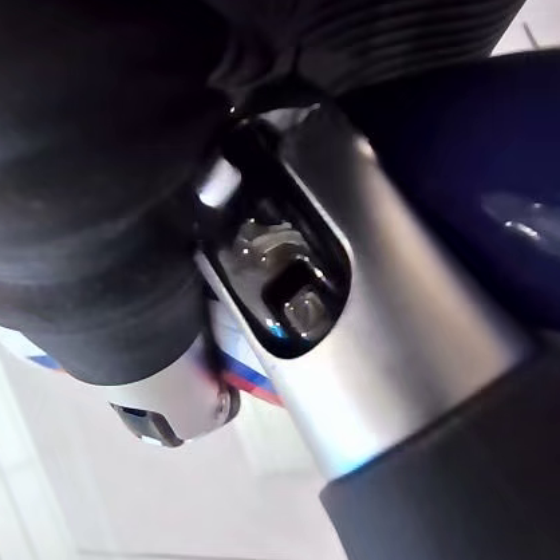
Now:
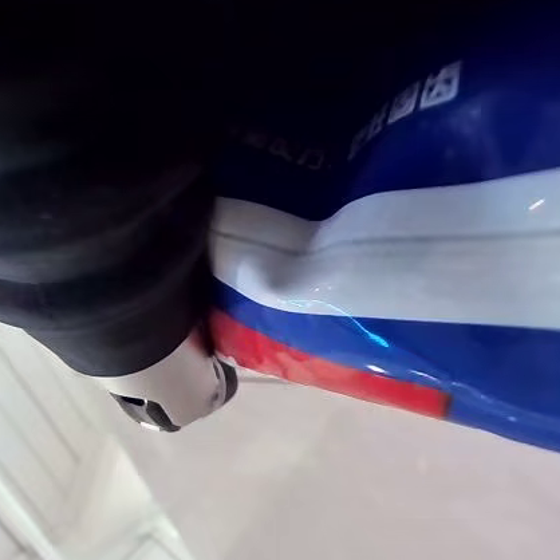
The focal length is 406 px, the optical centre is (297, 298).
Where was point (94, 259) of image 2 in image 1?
on the gripper
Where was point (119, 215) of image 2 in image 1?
on the gripper
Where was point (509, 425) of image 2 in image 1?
on the gripper
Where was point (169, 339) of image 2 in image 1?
on the gripper
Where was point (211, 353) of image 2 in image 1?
on the gripper
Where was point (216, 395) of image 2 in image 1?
on the gripper
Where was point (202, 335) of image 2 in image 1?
on the gripper
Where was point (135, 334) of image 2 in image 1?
on the gripper
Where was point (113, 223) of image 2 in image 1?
on the gripper
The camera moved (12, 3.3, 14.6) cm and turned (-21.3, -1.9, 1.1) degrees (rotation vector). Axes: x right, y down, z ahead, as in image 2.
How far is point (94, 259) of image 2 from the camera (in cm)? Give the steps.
Same point in image 1: it moves with the camera, so can't triangulate
Depth by eye ≈ 8.4 cm
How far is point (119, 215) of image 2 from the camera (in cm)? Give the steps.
Same point in image 1: it moves with the camera, so can't triangulate
Depth by eye ≈ 7.8 cm
